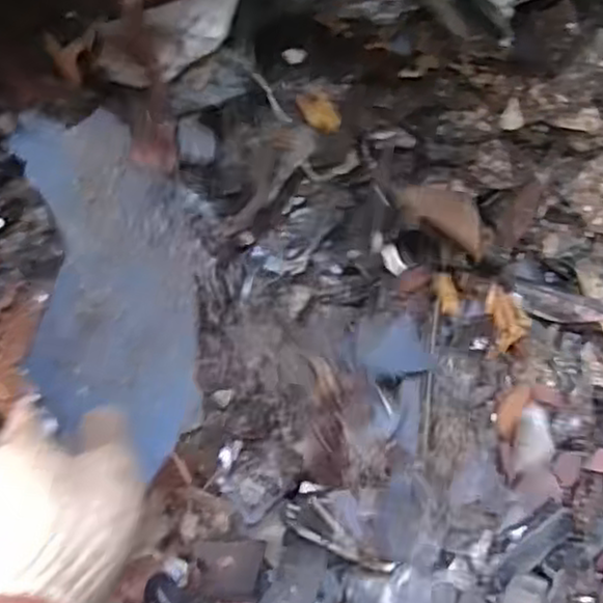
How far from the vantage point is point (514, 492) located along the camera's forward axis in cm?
76.2

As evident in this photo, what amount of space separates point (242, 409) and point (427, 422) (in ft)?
0.631

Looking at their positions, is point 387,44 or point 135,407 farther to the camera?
point 387,44

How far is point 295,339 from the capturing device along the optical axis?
77.9cm

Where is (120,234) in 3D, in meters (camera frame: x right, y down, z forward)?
(-0.127, -0.050, 0.549)

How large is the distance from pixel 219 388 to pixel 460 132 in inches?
14.38

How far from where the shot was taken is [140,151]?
56.2 cm

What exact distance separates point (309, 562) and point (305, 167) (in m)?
0.405

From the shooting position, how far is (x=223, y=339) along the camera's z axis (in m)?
0.792

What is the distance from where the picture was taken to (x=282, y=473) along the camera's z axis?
803 millimetres

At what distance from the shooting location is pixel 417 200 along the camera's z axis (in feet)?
2.462

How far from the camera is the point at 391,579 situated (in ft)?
2.507

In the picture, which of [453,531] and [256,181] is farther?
[453,531]

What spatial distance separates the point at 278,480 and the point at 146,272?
0.332m

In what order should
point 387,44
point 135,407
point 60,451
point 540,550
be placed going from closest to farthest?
point 60,451 < point 135,407 < point 387,44 < point 540,550

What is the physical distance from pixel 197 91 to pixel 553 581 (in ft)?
1.897

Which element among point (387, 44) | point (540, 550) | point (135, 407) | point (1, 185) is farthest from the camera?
point (540, 550)

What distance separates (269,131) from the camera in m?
0.683

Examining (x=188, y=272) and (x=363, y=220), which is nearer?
(x=188, y=272)

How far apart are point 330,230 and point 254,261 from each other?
3.90 inches

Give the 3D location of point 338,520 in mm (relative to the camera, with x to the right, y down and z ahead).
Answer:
(41, 222, 790)

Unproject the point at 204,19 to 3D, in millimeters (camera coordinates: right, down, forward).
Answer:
(-77, -227, 592)

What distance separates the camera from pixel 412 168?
0.771 meters
